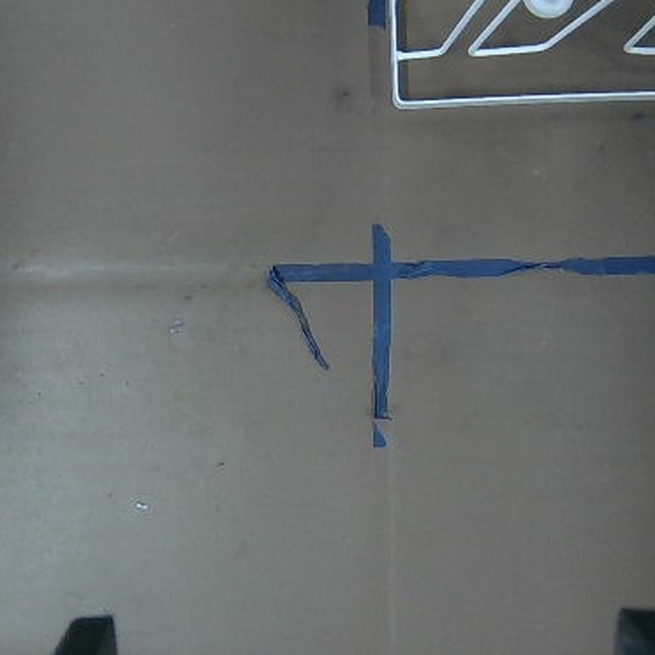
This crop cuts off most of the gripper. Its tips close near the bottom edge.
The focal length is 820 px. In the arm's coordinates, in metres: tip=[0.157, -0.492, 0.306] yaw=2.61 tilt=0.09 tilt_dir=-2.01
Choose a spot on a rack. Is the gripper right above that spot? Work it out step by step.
Rack: at (599, 36)
Going straight down, the gripper lands at: (329, 423)
Error right in the picture ~ 0.153 m
Error up in the picture ~ 0.213 m
Picture right, in the arm's axes = (cos(yaw), sin(yaw)) = (cos(2.61), sin(2.61)) = (-0.862, 0.507)
Picture up, in the arm's axes = (-sin(yaw), cos(yaw)) = (-0.507, -0.862)
Move = error right * picture right + error up * picture up = 0.153 * (-0.862, 0.507) + 0.213 * (-0.507, -0.862) = (-0.240, -0.106) m
Goal = tip + move = (0.157, -0.492) + (-0.240, -0.106) = (-0.083, -0.598) m
Length of the move = sqrt((-0.240)**2 + (-0.106)**2) = 0.262 m
Lined up (within 0.02 m)? 0.262 >= 0.02, so no
